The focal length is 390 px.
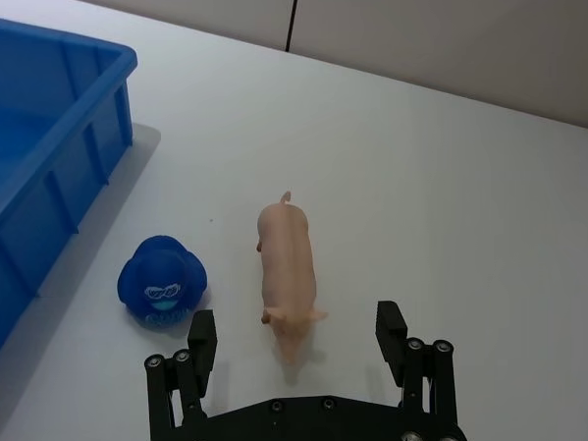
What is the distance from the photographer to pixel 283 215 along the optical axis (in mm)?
225

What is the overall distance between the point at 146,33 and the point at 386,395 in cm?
44.9

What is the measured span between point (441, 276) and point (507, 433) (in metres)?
0.10

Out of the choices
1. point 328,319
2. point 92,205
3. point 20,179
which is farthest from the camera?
point 92,205

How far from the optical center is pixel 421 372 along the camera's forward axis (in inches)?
5.50

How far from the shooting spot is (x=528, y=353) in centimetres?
24.9

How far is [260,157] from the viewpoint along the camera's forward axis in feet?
1.09

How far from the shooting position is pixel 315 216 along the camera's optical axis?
0.969 feet

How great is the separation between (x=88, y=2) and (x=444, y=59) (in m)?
0.45

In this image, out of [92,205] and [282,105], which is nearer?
[92,205]

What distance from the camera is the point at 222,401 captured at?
194 millimetres

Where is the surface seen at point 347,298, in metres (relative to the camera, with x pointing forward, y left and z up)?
(0.251, -0.034, -0.050)

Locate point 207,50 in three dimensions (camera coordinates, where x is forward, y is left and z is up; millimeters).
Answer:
(442, 100, 197)

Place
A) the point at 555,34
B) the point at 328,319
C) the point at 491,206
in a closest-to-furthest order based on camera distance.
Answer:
the point at 328,319
the point at 491,206
the point at 555,34

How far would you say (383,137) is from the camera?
38.6cm

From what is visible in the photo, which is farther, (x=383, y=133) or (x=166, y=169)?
(x=383, y=133)

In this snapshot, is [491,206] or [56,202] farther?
[491,206]

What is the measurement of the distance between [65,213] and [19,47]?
139 millimetres

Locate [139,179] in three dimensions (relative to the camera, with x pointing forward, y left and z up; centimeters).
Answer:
(28.7, 11.6, 3.1)

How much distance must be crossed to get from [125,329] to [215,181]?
0.438ft

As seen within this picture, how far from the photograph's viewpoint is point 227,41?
0.47 m

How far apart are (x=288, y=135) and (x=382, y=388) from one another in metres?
0.23

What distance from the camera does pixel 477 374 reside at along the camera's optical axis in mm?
231
